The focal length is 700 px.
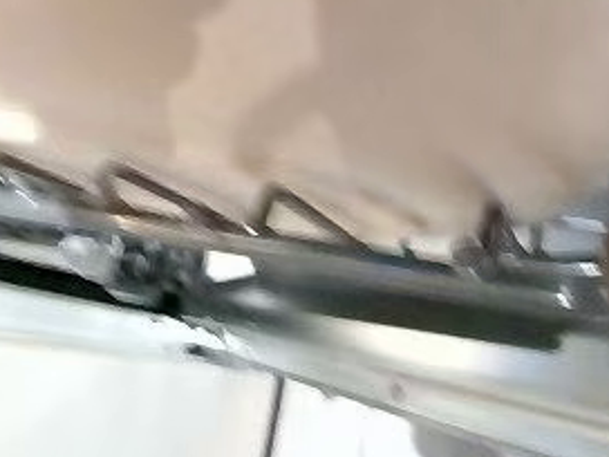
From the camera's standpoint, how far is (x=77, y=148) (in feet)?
0.483

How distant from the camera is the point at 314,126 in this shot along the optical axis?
0.153 m

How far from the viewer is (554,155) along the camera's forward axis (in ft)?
0.554

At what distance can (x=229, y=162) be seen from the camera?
151mm

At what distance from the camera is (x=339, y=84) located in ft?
0.489

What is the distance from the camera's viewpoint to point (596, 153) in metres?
0.171

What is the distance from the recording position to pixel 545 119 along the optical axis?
0.540ft

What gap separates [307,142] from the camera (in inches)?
5.99

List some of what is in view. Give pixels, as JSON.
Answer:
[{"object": "plate", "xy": [312, 57]}]
